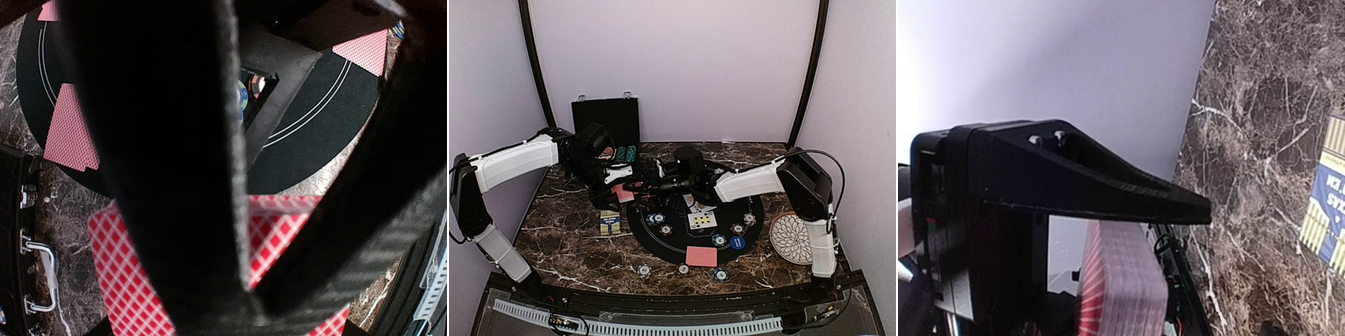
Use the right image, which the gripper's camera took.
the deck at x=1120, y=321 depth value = 7.5cm.
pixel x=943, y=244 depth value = 11.2cm.
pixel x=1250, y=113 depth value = 34.8cm.
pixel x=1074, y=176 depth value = 10.8cm.
